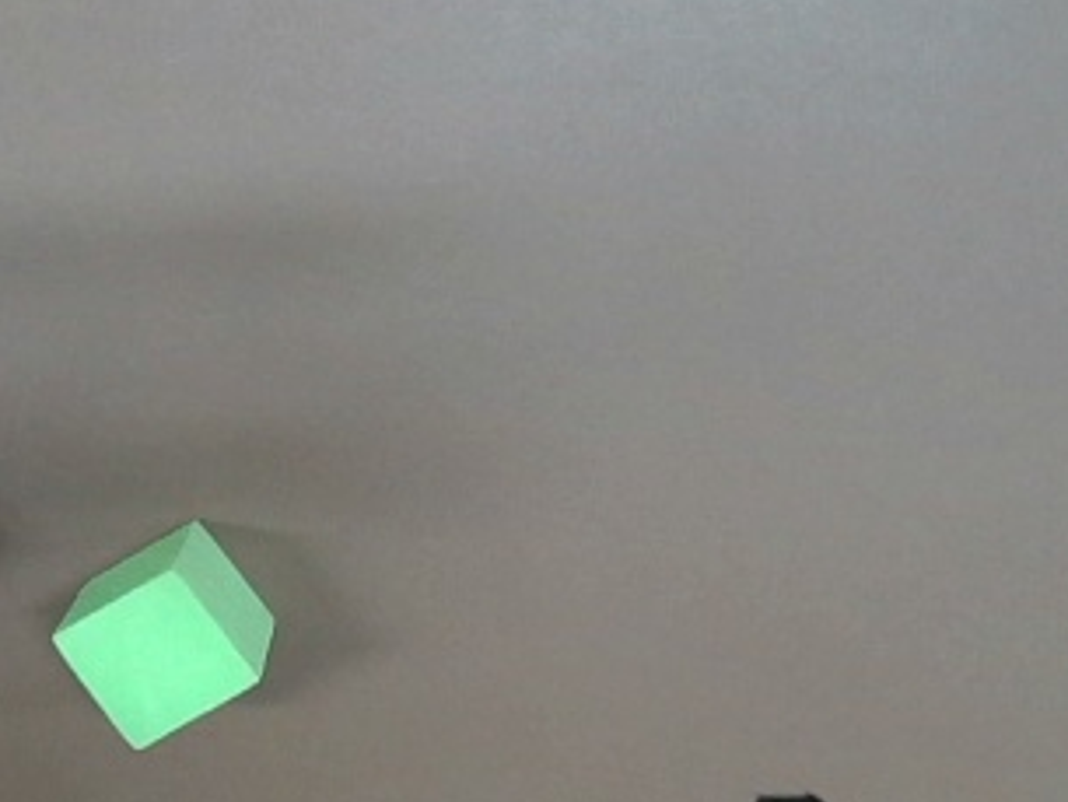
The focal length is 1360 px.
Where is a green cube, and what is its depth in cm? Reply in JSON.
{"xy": [166, 635], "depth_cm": 53.4}
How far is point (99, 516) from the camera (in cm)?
58.8
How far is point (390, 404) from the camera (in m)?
0.578
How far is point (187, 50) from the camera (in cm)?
54.8
